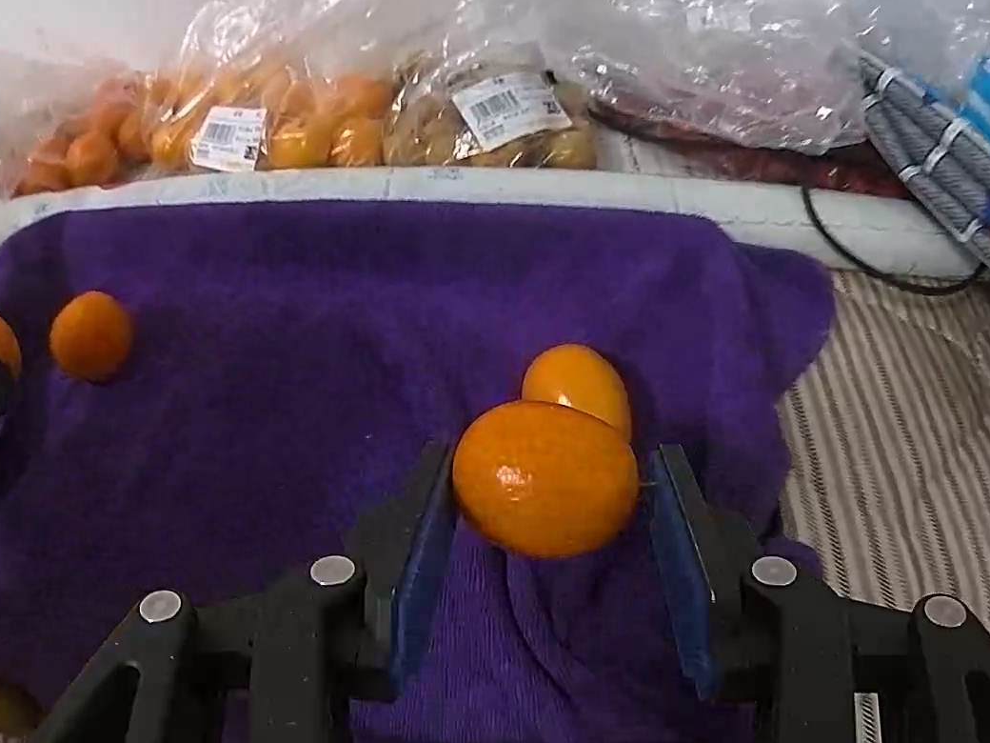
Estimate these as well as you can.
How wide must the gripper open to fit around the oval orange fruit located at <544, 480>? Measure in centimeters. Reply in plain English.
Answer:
Measured across, the oval orange fruit located at <544, 480> comes to 3.5 cm.
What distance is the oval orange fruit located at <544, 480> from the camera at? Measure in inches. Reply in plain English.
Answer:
From the lens, the oval orange fruit located at <544, 480> is about 3.9 in away.
